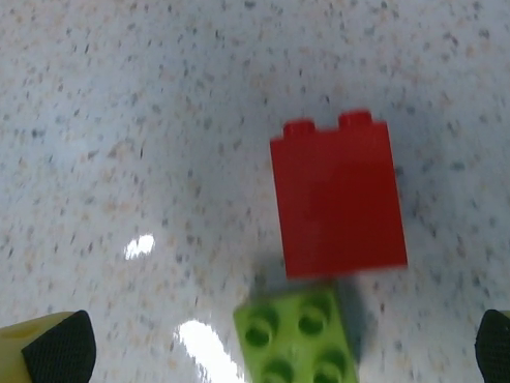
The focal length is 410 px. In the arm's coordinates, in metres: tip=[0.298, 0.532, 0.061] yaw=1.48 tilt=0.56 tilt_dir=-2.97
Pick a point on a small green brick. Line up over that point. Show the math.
Small green brick: at (298, 355)
Spot straight below the gripper: (298, 306)
Gap right in the picture ≈ -0.001 m
Gap up in the picture ≈ -0.014 m
Picture right, in the arm's axes = (cos(yaw), sin(yaw)) = (cos(1.48), sin(1.48)) = (0.091, 0.996)
Picture up, in the arm's axes = (-sin(yaw), cos(yaw)) = (-0.996, 0.091)
Move = gap right × picture right + gap up × picture up = -0.001 × (0.091, 0.996) + (-0.014) × (-0.996, 0.091) = (0.014, -0.002) m
Goal = tip + move = (0.298, 0.532) + (0.014, -0.002) = (0.312, 0.530) m
Length of the move = √(0.014² + (-0.002)²) = 0.014 m
Lined up before moving (within 0.02 m)? 0.014 < 0.02, so yes
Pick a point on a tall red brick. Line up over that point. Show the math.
Tall red brick: at (339, 199)
Spot straight below the gripper: (298, 306)
Gap right in the picture ≈ 0.013 m
Gap up in the picture ≈ 0.030 m
Picture right, in the arm's axes = (cos(yaw), sin(yaw)) = (cos(1.48), sin(1.48)) = (0.091, 0.996)
Picture up, in the arm's axes = (-sin(yaw), cos(yaw)) = (-0.996, 0.091)
Move = gap right × picture right + gap up × picture up = 0.013 × (0.091, 0.996) + 0.030 × (-0.996, 0.091) = (-0.029, 0.016) m
Goal = tip + move = (0.298, 0.532) + (-0.029, 0.016) = (0.269, 0.548) m
Length of the move = √((-0.029)² + 0.016²) = 0.033 m
Lined up before moving (within 0.02 m)? 0.033 ≥ 0.02, so no
